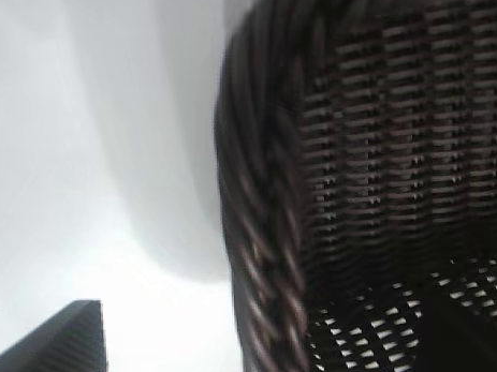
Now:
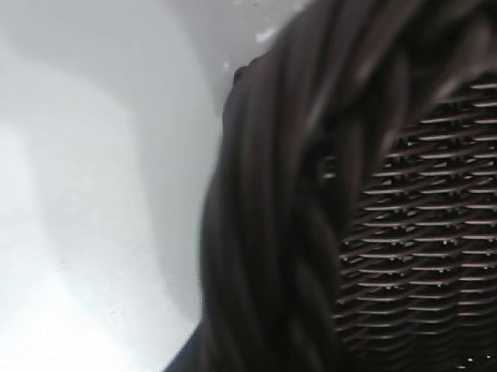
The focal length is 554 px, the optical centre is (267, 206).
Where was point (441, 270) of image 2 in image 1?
[417, 195]
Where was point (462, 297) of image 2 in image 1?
[435, 218]
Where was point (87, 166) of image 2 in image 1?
[124, 111]
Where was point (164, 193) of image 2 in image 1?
[186, 133]
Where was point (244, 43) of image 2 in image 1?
[247, 6]
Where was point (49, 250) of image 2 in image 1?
[96, 181]
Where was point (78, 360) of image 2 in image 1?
[121, 273]
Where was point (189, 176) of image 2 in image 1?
[206, 119]
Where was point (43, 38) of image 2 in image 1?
[88, 5]
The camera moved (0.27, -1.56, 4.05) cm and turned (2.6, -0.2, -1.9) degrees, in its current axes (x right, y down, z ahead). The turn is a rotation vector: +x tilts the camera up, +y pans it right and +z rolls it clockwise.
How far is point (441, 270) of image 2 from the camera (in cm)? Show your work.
In image 1: (417, 195)
Lens distortion: small
Without the rotation = (417, 195) rotated by (-2.6, 0.2, 1.9) degrees = (419, 225)
Parallax in y = 225 − 270 = -45 px
Pixels from centre = 225 − 206 = 19 px
Depth = (focal length × move down − pixels from centre × move ahead) / parallax = (554 × (-1.56) − 19 × 4.05) / (-45) = (-864.24 − 76.95) / (-45) = -941.19 / (-45) = 20.9 cm
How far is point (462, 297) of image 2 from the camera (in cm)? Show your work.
In image 1: (435, 218)
Lens distortion: small
Without the rotation = (435, 218) rotated by (-2.6, 0.2, 1.9) degrees = (437, 249)
Parallax in y = 249 − 297 = -48 px
Pixels from centre = 249 − 206 = 43 px
Depth = (focal length × move down − pixels from centre × move ahead) / parallax = (554 × (-1.56) − 43 × 4.05) / (-48) = (-864.24 − 174.15) / (-48) = -1038.39 / (-48) = 21.6 cm
